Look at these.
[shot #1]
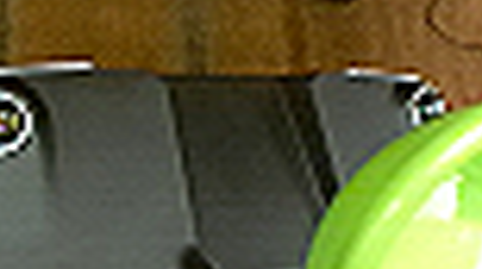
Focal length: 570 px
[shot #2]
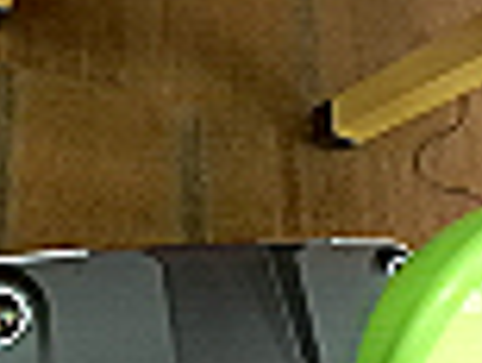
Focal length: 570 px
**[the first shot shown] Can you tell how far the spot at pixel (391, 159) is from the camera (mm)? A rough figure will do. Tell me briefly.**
The depth is 149 mm.

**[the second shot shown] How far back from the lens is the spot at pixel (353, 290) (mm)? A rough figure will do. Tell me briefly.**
About 743 mm.

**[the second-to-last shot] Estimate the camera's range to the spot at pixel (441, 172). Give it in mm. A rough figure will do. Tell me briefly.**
Its depth is about 137 mm.

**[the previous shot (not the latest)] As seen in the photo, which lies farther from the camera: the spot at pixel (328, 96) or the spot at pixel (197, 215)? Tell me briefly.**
I think the spot at pixel (328, 96).

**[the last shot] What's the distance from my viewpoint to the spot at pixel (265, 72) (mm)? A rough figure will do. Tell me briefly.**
Depth: 1158 mm.

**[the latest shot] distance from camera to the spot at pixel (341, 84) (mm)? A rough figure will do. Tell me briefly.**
About 1277 mm.

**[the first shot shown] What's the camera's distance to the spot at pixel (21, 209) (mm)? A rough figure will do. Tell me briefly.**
Somewhere near 465 mm.

